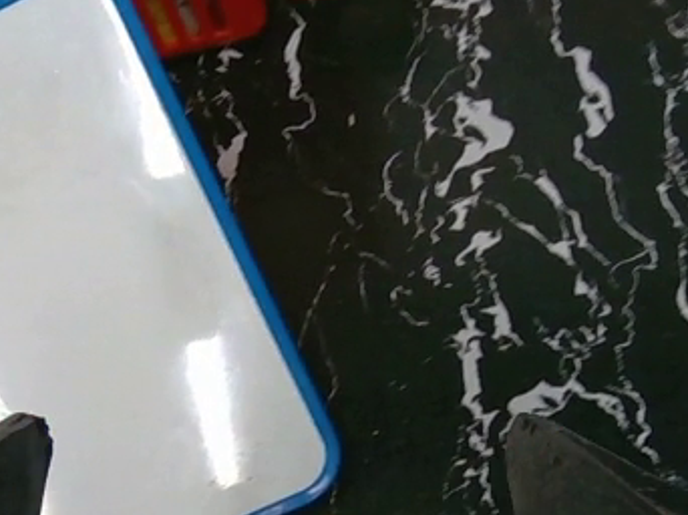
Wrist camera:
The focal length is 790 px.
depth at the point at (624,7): 40.9 cm
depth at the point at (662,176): 36.2 cm
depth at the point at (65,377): 28.3 cm
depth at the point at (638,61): 39.2 cm
